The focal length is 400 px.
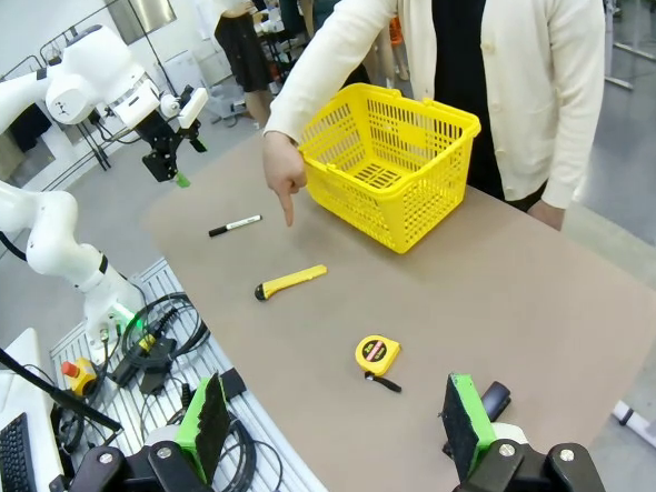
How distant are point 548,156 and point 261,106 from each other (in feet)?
7.186

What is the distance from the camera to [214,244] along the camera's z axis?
923mm

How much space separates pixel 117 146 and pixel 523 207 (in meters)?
4.328

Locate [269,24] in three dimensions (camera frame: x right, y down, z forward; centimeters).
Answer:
(-47.3, -180.1, 291.7)

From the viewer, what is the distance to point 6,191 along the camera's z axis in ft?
2.243

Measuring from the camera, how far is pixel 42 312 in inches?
98.18

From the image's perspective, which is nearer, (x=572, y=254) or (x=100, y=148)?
(x=572, y=254)

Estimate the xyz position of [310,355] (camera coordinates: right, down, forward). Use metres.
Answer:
(-0.029, 0.183, 0.652)

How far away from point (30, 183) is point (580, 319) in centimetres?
469.4

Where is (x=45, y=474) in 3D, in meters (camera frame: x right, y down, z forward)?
(-0.677, 0.538, 0.674)

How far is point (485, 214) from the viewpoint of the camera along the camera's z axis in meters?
0.747

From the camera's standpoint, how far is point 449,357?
1.904ft

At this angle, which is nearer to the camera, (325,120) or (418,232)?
(418,232)

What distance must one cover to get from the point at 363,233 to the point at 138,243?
2306 mm

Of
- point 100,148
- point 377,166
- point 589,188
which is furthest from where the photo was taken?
point 100,148

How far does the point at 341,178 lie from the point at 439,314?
275 millimetres

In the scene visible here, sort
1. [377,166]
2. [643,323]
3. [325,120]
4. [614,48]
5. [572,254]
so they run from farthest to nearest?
[614,48] → [377,166] → [325,120] → [572,254] → [643,323]

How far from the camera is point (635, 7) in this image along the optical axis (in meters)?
2.931

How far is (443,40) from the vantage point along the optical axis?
682 mm

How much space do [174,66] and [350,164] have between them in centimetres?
373.3

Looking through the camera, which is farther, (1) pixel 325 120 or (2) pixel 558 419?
(1) pixel 325 120

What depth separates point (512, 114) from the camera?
0.677 metres

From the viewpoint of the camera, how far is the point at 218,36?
7.181 ft
